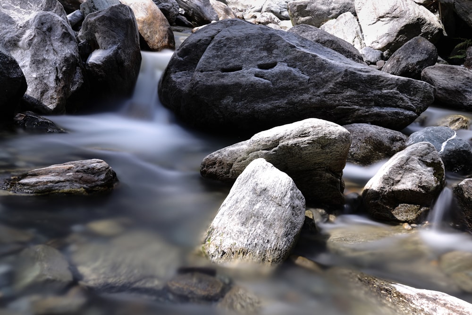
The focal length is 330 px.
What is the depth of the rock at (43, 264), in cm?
207.2
